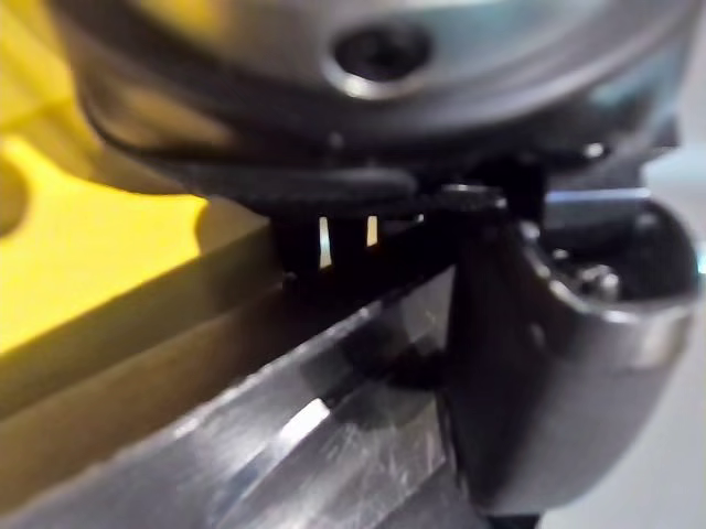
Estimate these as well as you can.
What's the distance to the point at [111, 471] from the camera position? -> Roughly 6.5 cm.
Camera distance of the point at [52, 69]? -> Roughly 8.5 cm.
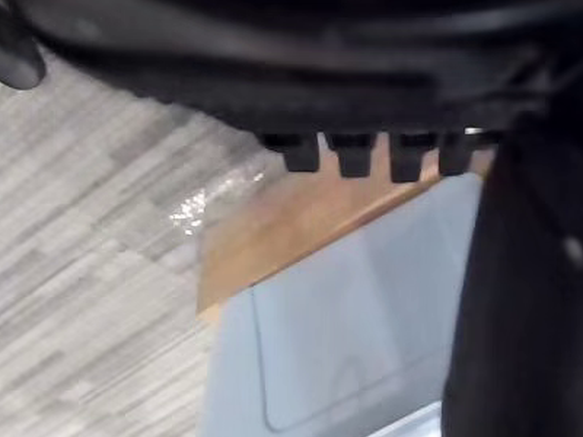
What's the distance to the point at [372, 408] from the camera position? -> Roughly 44.4 cm.
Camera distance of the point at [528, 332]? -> Roughly 4.9 cm.
